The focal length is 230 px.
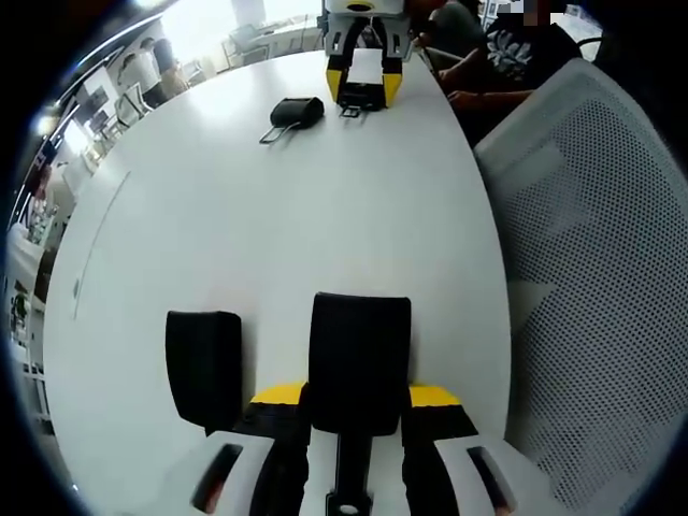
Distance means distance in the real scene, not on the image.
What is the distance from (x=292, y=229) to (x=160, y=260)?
0.477ft

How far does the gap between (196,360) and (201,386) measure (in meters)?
0.02

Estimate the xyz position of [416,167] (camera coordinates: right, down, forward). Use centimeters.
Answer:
(5.7, -9.6, 18.7)

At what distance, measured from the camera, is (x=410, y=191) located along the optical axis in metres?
0.18

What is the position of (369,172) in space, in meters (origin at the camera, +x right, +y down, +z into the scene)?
(0.013, -0.087, 0.185)

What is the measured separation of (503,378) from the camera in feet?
0.40

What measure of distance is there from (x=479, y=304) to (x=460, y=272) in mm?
27

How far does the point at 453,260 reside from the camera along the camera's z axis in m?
0.15

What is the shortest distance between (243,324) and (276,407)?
8.4 cm

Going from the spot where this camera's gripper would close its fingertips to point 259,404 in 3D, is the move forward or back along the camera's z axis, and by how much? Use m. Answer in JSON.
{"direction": "back", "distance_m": 0.040}

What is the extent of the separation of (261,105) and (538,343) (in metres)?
0.43

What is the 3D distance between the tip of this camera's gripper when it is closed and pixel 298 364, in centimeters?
4.2

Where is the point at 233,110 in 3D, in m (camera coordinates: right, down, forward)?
(-0.190, -0.257, 0.255)

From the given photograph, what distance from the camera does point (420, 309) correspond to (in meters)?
0.14

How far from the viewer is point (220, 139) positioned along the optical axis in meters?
0.23

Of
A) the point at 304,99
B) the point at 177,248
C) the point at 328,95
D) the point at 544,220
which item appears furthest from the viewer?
the point at 328,95

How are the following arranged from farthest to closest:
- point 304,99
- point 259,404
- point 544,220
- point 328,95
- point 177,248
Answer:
point 328,95
point 304,99
point 177,248
point 544,220
point 259,404

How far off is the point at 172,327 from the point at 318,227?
128mm

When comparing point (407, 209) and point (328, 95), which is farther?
point (328, 95)

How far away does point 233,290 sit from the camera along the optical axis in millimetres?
152

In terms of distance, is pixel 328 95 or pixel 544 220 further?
pixel 328 95

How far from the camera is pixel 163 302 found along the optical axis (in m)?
0.15

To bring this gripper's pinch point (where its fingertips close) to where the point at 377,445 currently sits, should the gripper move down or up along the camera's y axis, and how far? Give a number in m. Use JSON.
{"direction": "down", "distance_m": 0.050}

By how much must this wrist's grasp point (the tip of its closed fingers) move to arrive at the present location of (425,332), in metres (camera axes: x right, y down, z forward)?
(0.042, -0.020, 0.022)

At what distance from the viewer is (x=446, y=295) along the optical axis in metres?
0.15

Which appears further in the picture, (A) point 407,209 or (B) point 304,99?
(B) point 304,99

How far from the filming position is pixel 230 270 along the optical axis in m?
0.16
